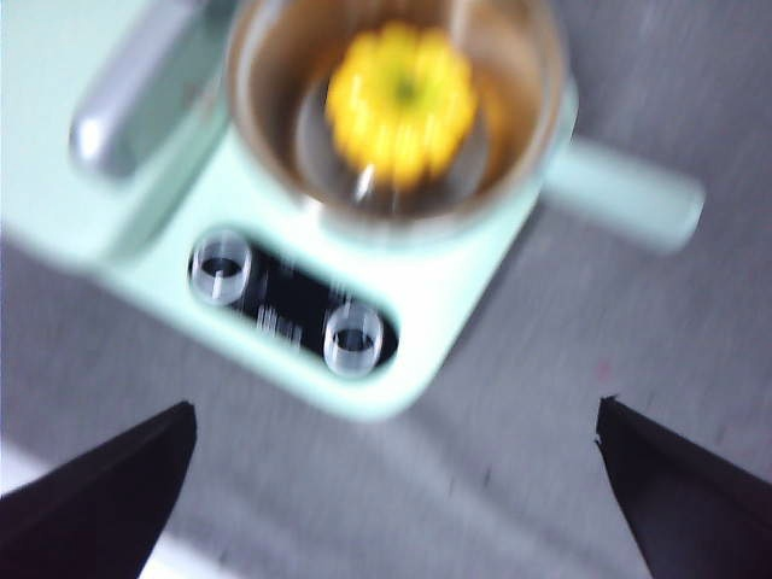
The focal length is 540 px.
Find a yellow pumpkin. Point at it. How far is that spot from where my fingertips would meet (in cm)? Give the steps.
Where the fingertips would meet: pixel (400, 418), depth ≈ 12.3 cm
Yellow pumpkin: pixel (401, 104), depth ≈ 28.1 cm
Forward = object depth - fingertip depth = 28.1 - 12.3 = 15.8 cm
Right of the fingertips ≈ 0.2 cm
Down from the fingertips ≈ -12.5 cm
Distance = sqrt(forward^2 + right^2 + down^2) = sqrt(15.8^2 + 0.2^2 + (-12.5)^2) = 20.1 cm
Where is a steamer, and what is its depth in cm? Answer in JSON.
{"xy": [550, 146], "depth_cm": 24.6}
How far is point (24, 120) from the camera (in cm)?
29.5
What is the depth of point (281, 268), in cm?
32.3
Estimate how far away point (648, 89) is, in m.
0.40
